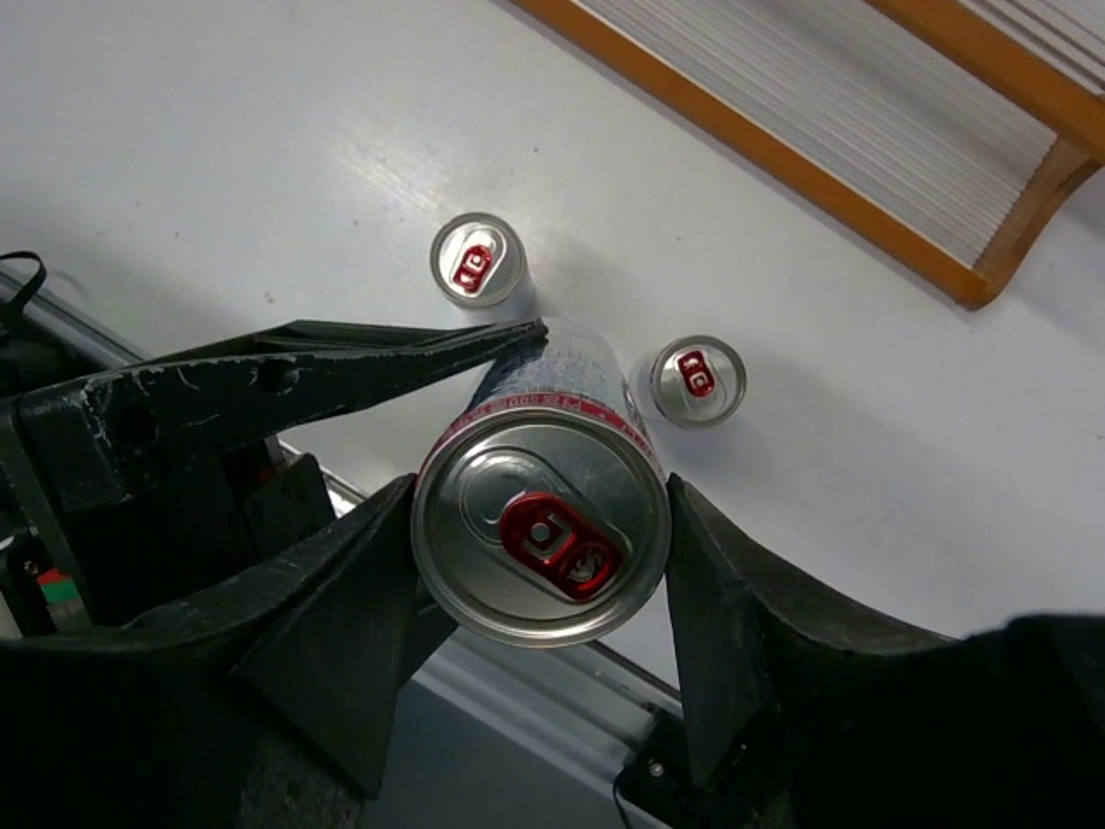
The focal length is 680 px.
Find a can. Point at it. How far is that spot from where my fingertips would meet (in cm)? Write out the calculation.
Where the fingertips would meet: at (542, 496), depth ~ 14.9 cm
Can: at (539, 517), depth ~ 12.8 cm
Forward = object depth - fingertip depth = 12.8 - 14.9 = -2.1 cm
Right of the fingertips ~ 0.0 cm
Down from the fingertips ~ 0.1 cm
Distance = sqrt(forward**2 + right**2 + down**2) = sqrt((-2.1)**2 + 0.0**2 + 0.1**2) = 2.1 cm
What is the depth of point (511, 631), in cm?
13.3
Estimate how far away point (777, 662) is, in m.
0.065
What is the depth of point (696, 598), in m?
0.105
